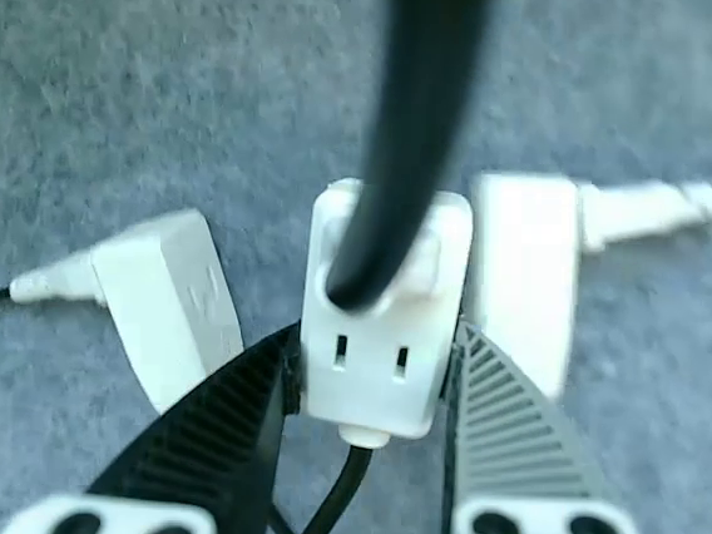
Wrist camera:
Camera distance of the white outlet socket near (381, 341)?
115 millimetres.

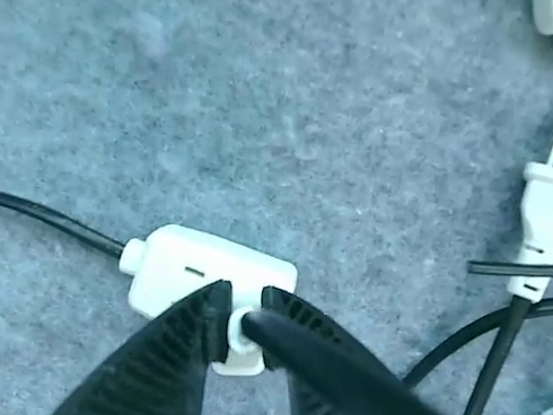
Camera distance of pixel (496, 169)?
156 millimetres.

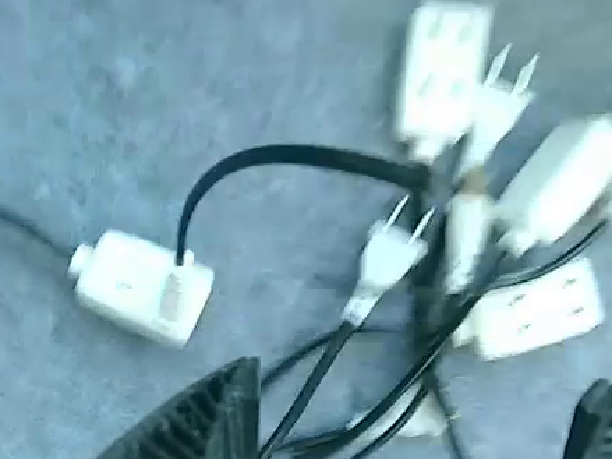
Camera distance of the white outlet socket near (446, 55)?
245 millimetres.

